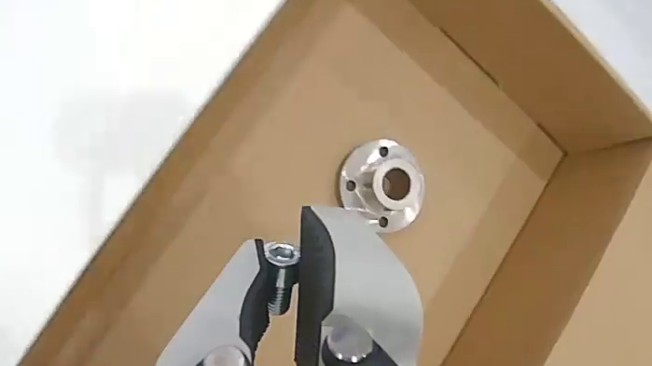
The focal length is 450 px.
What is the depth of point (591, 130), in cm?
26.7
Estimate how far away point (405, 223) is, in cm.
25.7
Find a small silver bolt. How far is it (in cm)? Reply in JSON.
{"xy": [281, 278], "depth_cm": 11.4}
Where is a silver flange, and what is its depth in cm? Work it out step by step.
Location: (382, 182)
Opposite edges: (346, 158), (420, 209)
Size in pixels = √((420 − 346)² + (209 − 158)²) = 90 px
Real size ≈ 5.0 cm
Distance from the camera = focal length × real size ÷ size in pixels = 450 × 5.0 ÷ 90 = 25.0 cm
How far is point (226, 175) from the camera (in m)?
0.25
